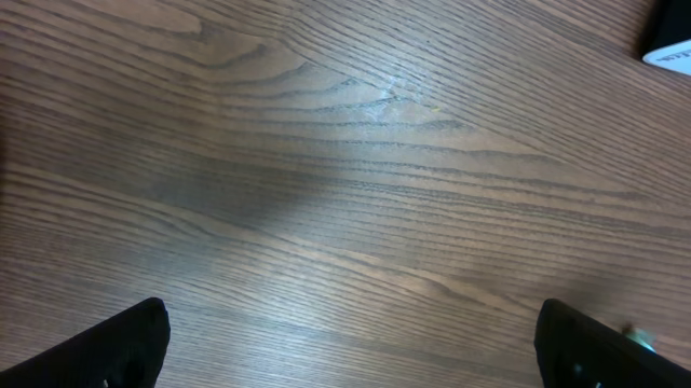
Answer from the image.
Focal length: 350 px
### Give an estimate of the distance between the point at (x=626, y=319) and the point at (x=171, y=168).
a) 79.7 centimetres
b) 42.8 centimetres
b) 42.8 centimetres

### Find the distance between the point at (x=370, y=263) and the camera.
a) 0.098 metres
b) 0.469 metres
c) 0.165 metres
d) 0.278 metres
d) 0.278 metres

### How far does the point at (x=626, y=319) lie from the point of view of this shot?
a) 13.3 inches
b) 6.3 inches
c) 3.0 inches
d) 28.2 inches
a) 13.3 inches

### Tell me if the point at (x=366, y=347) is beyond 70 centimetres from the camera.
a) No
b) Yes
a) No

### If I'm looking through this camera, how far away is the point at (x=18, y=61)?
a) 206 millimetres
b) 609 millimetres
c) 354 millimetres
a) 206 millimetres

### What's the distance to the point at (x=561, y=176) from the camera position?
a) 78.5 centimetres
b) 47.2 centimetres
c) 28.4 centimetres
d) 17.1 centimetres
c) 28.4 centimetres

